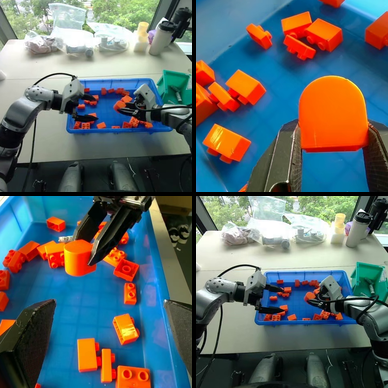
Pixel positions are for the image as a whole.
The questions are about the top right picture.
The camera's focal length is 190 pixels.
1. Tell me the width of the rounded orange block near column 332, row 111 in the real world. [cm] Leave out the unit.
3.2
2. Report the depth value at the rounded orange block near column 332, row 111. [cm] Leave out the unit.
8.9
